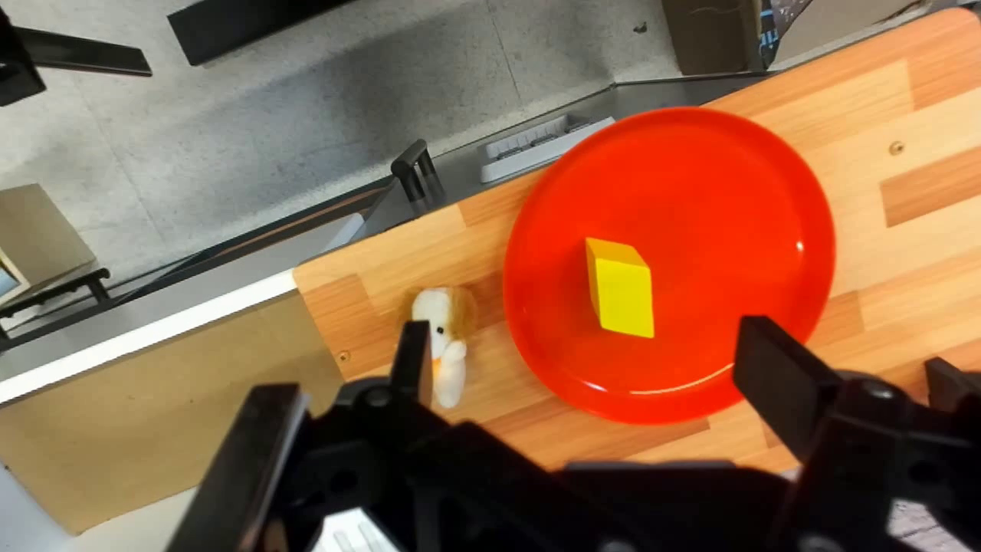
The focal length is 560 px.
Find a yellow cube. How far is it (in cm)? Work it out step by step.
Pixel: (625, 298)
Opposite edges: (590, 290), (651, 286)
Span in the image = sqrt((651 - 590)^2 + (290 - 286)^2) = 61 px
Actual span ≈ 3.2 cm
Depth = focal length * actual span / span in the image = 560 * 3.2 / 61 = 29.4 cm
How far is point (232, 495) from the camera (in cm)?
8.5
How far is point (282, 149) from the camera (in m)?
0.879
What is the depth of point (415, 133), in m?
0.873
